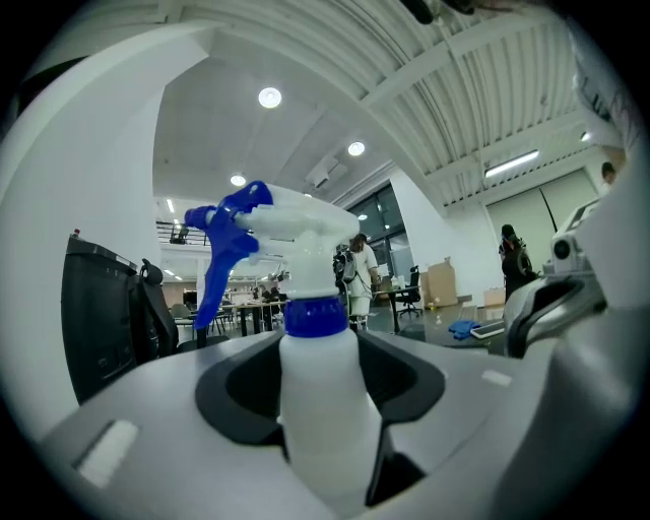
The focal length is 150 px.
the spot at pixel 202,246 depth value - 4.16 m
the spot at pixel 408,199 depth (from camera) - 4.34 m
the spot at pixel 191,232 or the spot at pixel 340,181 in front - The spot at pixel 191,232
line length the spot at pixel 191,232 to the spot at pixel 353,139 - 6.31 m
the spot at pixel 201,238 depth estimate - 4.59 m
depth of the spot at pixel 353,139 - 3.99 m
measured distance the spot at pixel 378,175 to the spot at pixel 202,246 - 6.51 m
distance from camera to the spot at pixel 378,175 - 5.03 m
